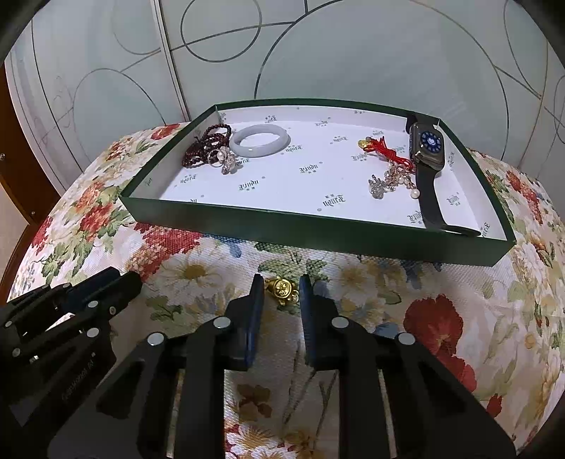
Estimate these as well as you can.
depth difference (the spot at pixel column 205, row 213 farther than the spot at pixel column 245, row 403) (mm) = 52
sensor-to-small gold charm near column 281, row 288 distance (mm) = 127
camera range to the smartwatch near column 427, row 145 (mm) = 165
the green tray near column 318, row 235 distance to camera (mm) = 131
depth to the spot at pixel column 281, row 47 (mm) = 245
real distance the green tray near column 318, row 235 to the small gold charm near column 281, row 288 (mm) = 39
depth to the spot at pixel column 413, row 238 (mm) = 112
